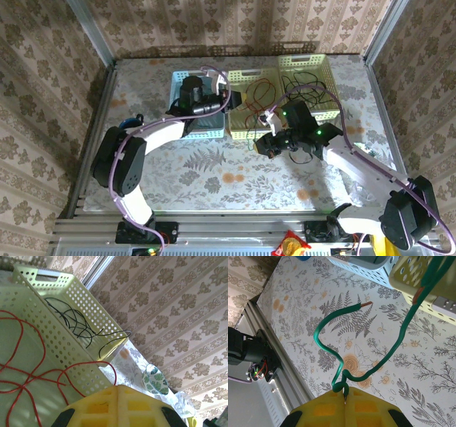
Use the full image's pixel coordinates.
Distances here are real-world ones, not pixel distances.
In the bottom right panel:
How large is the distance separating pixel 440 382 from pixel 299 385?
0.293 meters

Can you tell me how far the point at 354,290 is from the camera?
0.997 feet

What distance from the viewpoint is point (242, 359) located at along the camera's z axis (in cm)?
36.4

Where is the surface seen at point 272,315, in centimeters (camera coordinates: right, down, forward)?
(-24.4, -8.9, 47.7)

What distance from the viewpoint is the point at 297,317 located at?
0.396m

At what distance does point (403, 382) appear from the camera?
0.717 ft

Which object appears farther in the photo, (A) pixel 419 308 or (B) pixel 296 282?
(B) pixel 296 282

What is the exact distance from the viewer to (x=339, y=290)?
1.078ft

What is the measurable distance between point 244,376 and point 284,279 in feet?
1.240

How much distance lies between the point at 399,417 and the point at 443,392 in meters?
0.178

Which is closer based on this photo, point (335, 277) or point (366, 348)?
point (366, 348)

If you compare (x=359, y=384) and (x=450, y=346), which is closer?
(x=450, y=346)

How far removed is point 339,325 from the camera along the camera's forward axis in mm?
309

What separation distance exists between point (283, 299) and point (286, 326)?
0.337 ft

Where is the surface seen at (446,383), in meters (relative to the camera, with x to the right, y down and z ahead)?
(0.142, 0.058, 0.188)

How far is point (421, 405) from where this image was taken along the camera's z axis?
0.200m

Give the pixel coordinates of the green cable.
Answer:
(321, 324)

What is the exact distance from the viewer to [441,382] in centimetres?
19.2
